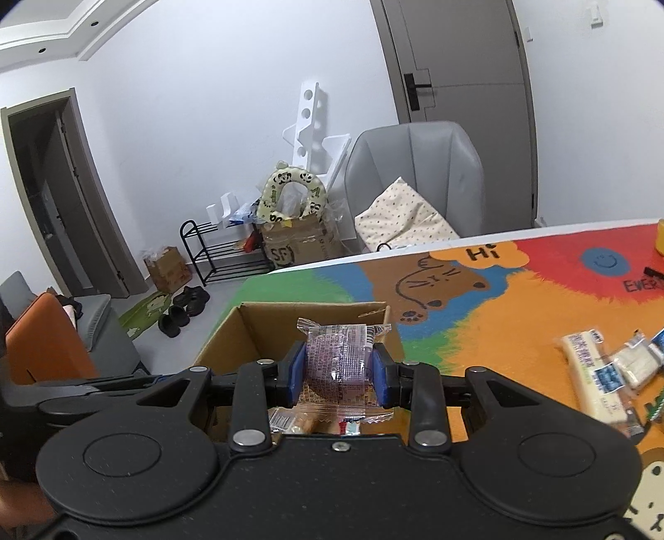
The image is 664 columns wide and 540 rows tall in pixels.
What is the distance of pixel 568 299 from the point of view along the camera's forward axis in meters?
0.332

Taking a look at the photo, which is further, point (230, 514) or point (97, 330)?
point (97, 330)

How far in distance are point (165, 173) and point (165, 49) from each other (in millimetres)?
969

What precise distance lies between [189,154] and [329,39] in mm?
1238

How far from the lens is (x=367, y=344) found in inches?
5.39

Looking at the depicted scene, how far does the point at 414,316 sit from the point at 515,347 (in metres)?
0.138

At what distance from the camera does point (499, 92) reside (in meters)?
1.468

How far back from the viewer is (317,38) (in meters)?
1.456

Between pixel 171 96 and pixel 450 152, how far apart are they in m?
1.922

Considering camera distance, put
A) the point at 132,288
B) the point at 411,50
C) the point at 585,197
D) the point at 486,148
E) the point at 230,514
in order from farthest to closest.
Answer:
1. the point at 132,288
2. the point at 486,148
3. the point at 411,50
4. the point at 585,197
5. the point at 230,514

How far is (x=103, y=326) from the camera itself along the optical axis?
1.216 m

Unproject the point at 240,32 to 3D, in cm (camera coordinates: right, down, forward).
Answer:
(-62.8, -152.9, 144.8)

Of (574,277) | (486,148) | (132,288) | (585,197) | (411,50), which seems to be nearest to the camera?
(574,277)

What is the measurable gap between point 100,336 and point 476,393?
167.4cm

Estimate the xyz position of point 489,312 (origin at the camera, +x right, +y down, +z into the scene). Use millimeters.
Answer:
(188, 47, 361)

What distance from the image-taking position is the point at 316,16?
137.8cm

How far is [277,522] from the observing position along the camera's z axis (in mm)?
36

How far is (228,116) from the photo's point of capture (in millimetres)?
1761

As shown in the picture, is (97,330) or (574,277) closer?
(574,277)

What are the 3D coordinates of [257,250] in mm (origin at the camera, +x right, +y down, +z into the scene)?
(-580, -172, 2129)

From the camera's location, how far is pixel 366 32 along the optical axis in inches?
55.55

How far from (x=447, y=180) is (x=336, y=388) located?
100.0 cm

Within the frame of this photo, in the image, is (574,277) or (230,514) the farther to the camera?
(574,277)
